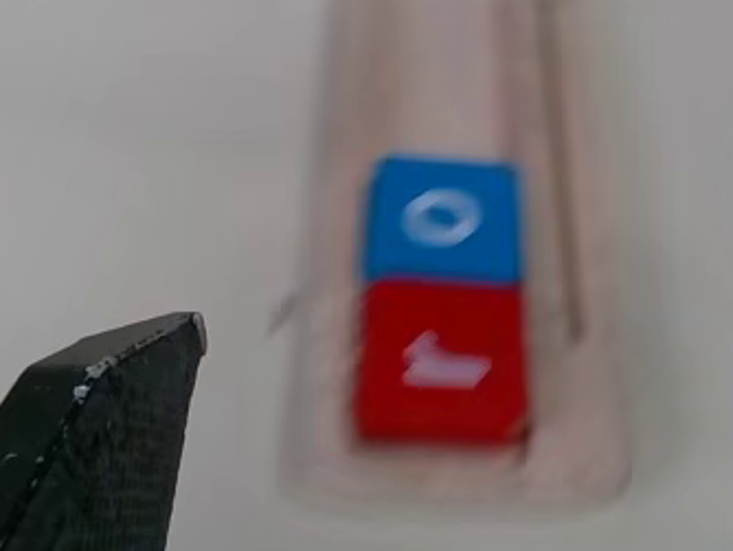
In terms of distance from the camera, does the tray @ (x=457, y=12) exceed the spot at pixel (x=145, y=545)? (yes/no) Yes
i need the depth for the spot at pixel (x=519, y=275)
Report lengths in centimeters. 16.3 cm
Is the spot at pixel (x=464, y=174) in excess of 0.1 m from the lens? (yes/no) Yes
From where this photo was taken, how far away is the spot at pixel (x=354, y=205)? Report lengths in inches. 6.7 in
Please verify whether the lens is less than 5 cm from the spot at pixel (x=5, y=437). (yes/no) No
